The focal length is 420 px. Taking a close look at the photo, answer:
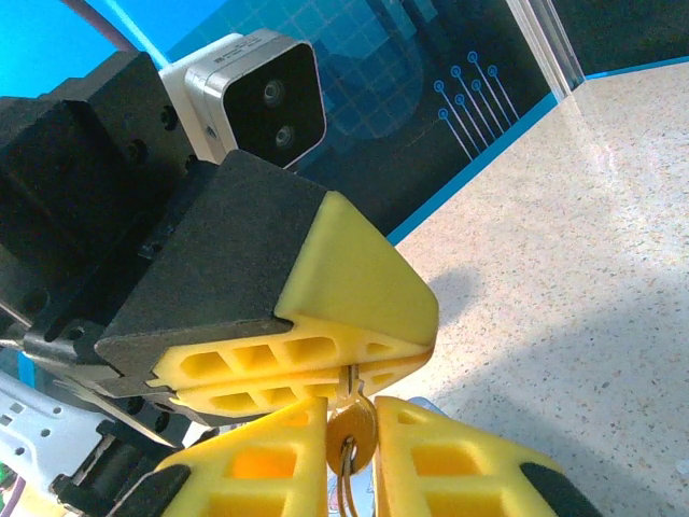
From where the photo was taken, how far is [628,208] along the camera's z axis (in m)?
0.386

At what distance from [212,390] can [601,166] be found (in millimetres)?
501

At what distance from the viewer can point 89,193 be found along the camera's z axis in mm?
95

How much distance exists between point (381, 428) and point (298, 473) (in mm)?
19

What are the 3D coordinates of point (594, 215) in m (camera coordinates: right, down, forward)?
(0.242, -0.046, 0.408)

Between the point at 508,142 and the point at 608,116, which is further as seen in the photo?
the point at 508,142

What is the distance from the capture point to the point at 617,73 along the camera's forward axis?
62.5cm

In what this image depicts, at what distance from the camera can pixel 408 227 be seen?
69.2 centimetres

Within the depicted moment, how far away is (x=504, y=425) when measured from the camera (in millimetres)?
302

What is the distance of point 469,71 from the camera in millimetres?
682

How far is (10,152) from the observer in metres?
0.081

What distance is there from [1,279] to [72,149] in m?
0.031

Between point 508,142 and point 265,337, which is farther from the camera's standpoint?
point 508,142

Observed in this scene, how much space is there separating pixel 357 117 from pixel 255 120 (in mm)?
535

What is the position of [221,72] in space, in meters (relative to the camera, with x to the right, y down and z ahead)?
(-0.043, -0.066, 0.145)

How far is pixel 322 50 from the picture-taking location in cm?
61.5

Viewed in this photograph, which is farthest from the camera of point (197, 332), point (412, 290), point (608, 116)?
point (608, 116)

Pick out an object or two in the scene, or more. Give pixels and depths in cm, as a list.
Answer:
- key (351, 433): 8.7 cm
